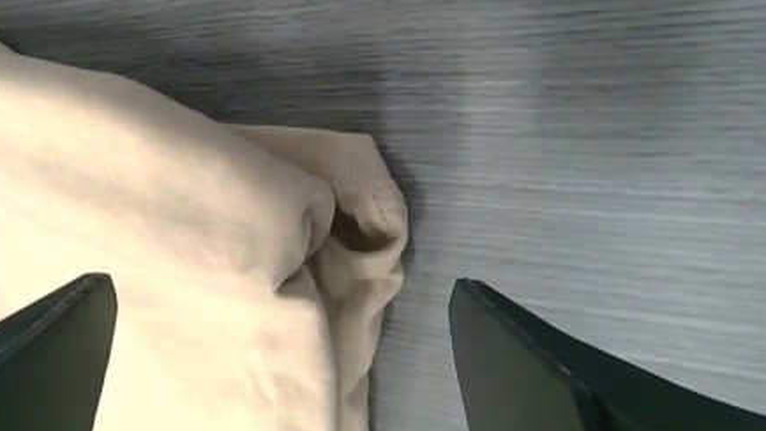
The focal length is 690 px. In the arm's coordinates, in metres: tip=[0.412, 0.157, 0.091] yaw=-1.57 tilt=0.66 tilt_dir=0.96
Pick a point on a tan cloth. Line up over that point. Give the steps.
Tan cloth: at (249, 242)
Spot straight below the gripper: (415, 166)
Gap right in the image: about -0.022 m
Gap up in the image: about -0.006 m
Image right, in the arm's axes = (cos(yaw), sin(yaw)) = (cos(-1.57), sin(-1.57)) = (0.001, -1.000)
Image up, in the arm's axes = (-sin(yaw), cos(yaw)) = (1.000, 0.001)
Move = gap right * image right + gap up * image up = -0.022 * (0.001, -1.000) + (-0.006) * (1.000, 0.001) = (-0.006, 0.022) m
Goal = tip + move = (0.412, 0.157) + (-0.006, 0.022) = (0.406, 0.179) m
Length of the move = sqrt((-0.006)^2 + 0.022^2) = 0.023 m
Lined up before moving (within 0.02 m)? 0.023 >= 0.02, so no
